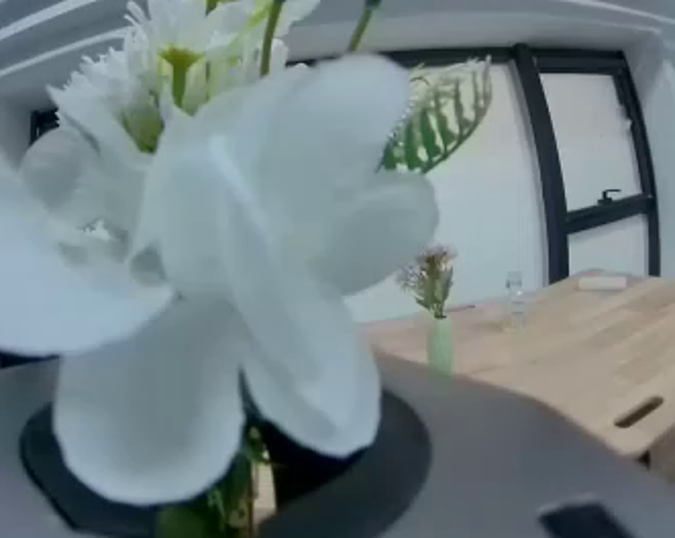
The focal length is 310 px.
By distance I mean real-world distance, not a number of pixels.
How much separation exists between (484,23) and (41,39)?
2032 millimetres

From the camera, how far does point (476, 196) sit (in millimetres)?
1450

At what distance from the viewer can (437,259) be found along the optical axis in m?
0.69

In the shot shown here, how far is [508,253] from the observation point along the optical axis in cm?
151.8

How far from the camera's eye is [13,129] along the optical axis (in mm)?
848

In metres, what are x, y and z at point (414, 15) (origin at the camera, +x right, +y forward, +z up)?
(0.368, 0.957, 0.909)

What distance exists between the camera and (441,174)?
1.41m

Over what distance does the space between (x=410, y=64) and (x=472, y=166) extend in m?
0.55

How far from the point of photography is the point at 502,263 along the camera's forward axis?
152.1 cm

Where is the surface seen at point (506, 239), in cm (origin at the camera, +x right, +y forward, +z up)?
(81.1, 150.6, 10.6)

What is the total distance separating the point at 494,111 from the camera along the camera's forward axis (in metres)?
1.41

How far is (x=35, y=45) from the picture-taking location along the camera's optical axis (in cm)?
69.9

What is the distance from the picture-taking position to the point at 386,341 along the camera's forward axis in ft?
2.98

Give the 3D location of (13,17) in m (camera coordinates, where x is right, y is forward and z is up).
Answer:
(-1.172, 0.458, 0.912)
